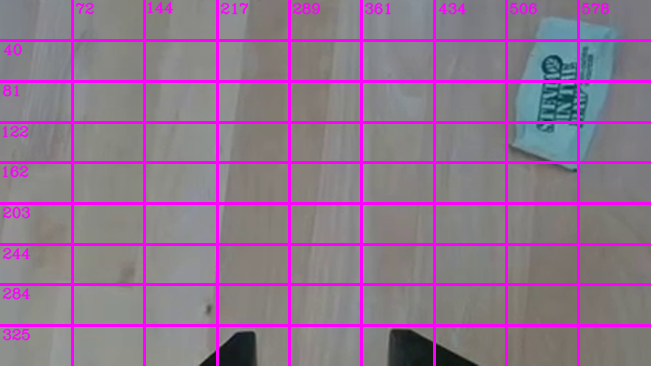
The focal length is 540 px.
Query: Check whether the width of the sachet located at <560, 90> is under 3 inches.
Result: Yes.
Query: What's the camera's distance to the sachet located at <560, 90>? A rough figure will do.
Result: 9 inches.
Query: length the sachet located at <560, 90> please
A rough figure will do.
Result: 2 inches.
